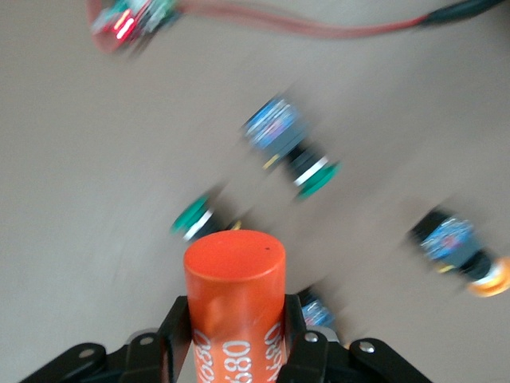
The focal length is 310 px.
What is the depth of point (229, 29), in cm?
24.8
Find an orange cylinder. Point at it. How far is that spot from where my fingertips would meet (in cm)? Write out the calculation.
Where the fingertips would meet: pixel (238, 311), depth ≈ 16.4 cm
Orange cylinder: pixel (234, 267), depth ≈ 12.7 cm
Ahead = object depth - fingertip depth = 12.7 - 16.4 = -3.7 cm
Right of the fingertips ≈ 0.1 cm
Down from the fingertips ≈ -3.2 cm
Straight-line distance = √(ahead² + right² + down²) = √((-3.7)² + 0.1² + (-3.2)²) = 4.9 cm
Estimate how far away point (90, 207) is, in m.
0.294
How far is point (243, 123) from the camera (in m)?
0.267
